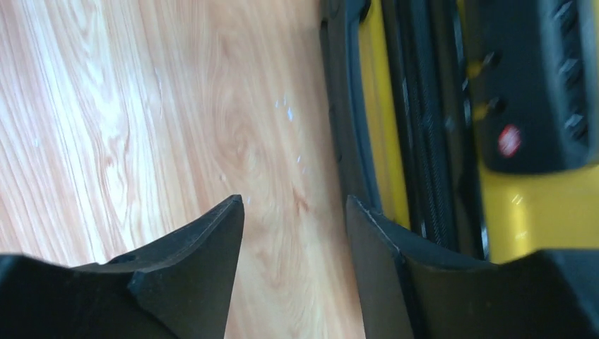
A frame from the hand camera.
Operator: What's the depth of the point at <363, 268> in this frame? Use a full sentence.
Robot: Measured from the camera, the point at <363, 268> is 116 mm away.
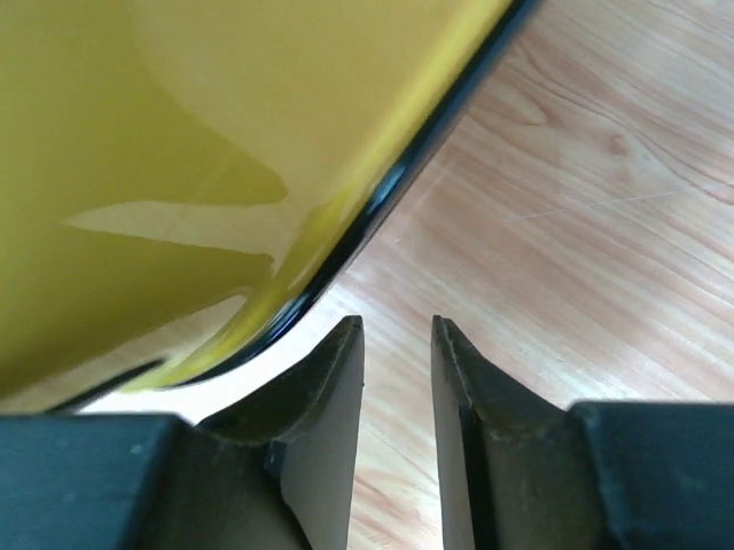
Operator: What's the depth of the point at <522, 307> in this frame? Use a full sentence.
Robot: Measured from the camera, the point at <522, 307> is 219 mm away.
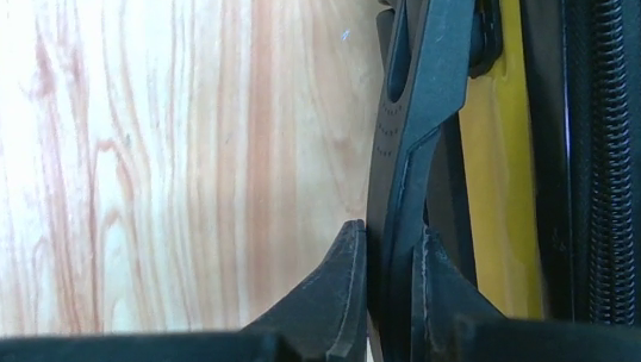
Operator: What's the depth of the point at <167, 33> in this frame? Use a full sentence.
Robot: Measured from the camera, the point at <167, 33> is 178 mm away.
